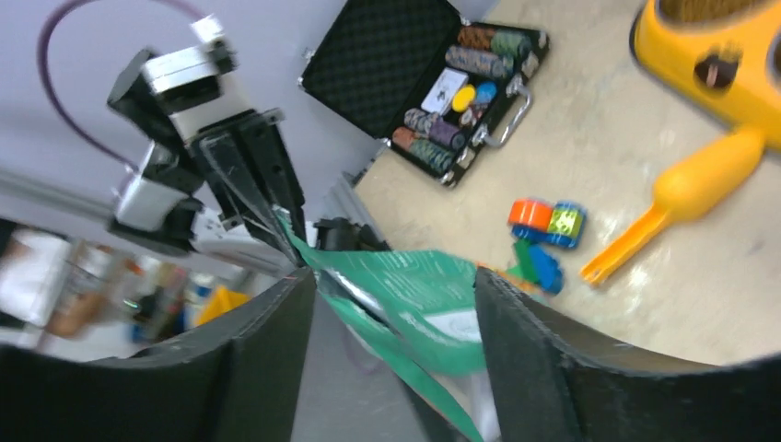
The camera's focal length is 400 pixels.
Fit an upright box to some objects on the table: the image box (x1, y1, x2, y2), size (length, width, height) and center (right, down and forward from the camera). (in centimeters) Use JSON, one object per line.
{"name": "colorful toy block", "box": [508, 199, 587, 249], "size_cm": [8.4, 5.6, 5.2], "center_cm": [21.0, 0.5, 52.1]}

